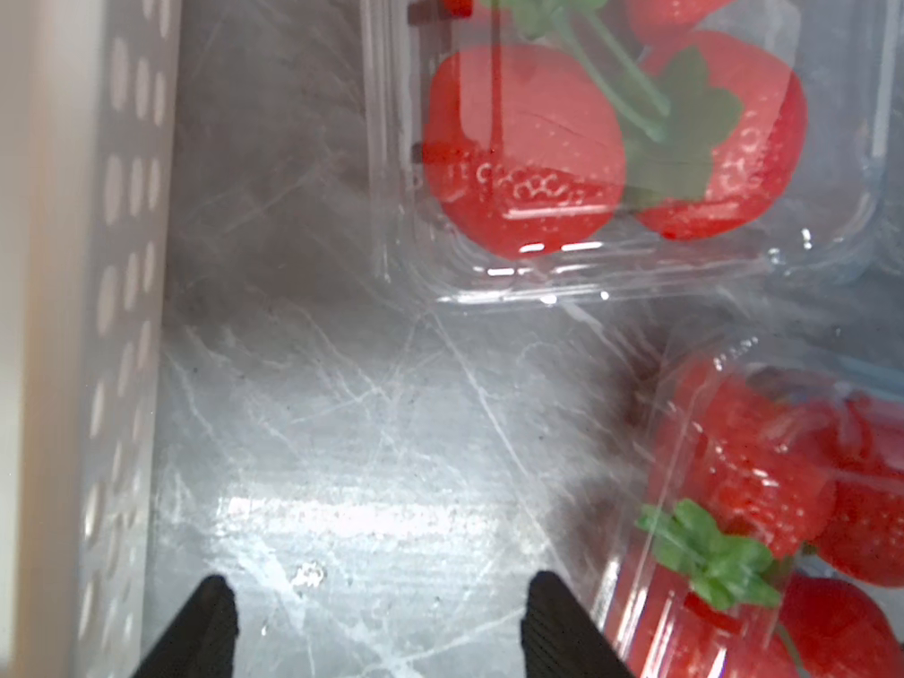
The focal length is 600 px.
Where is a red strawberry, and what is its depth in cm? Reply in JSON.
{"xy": [523, 137], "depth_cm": 10.8}
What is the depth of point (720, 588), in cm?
13.9
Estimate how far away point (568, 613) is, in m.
0.082
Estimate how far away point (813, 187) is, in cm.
15.6
